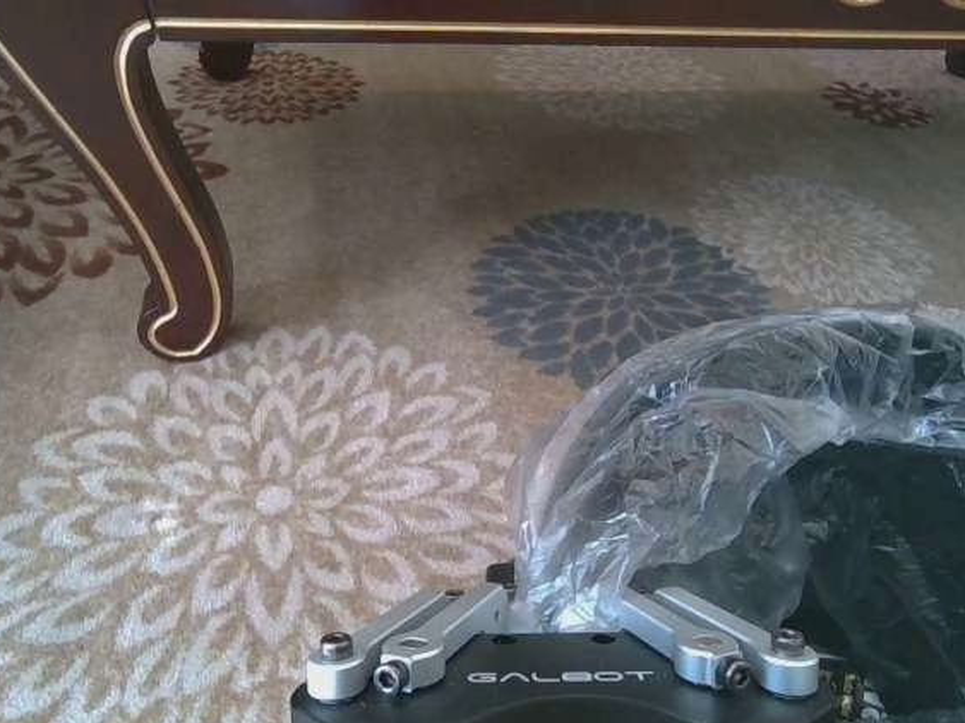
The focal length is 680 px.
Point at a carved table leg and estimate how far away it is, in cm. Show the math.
Position in the image: (223, 60)
Edge pixels: (201, 61), (251, 61)
Apparent size = 251 - 201 = 50 px
Real size ≈ 7.9 cm
Distance from the camera = focal length · real size / apparent size = 680 · 7.9 / 50 = 107.4 cm
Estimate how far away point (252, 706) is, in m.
0.470
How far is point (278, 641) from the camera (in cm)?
50.4
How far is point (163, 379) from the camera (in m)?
0.669
